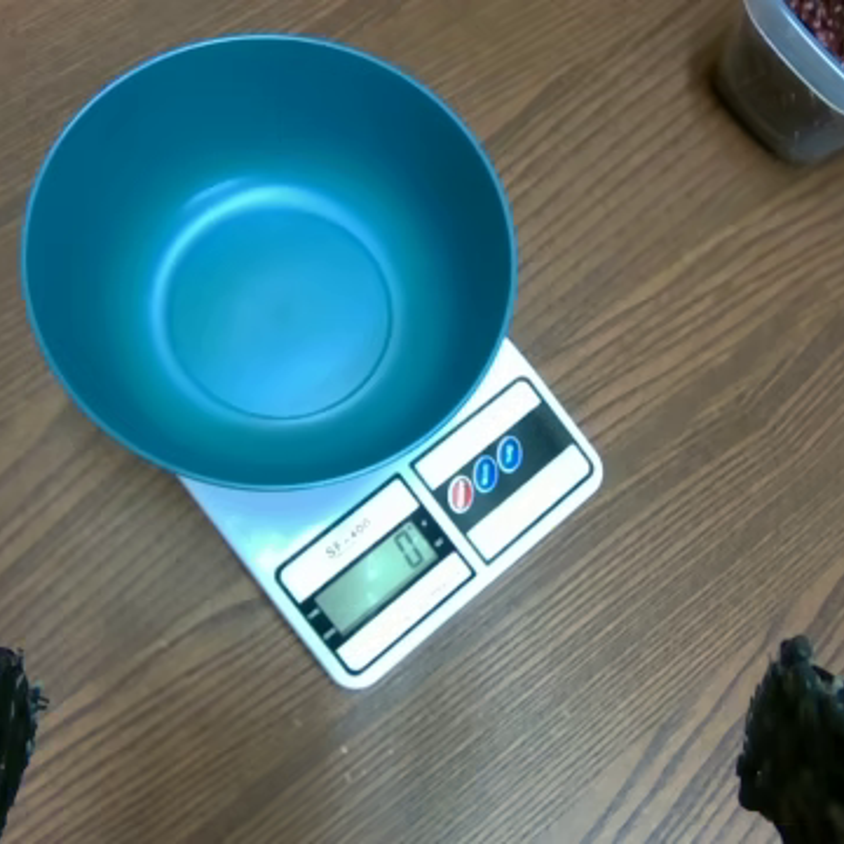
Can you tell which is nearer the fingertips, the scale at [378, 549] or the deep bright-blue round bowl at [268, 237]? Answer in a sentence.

It would be the scale.

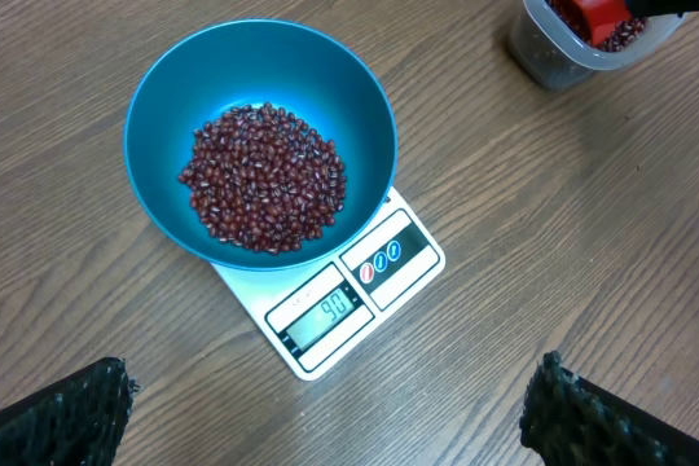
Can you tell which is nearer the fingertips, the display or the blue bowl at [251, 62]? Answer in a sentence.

It would be the display.

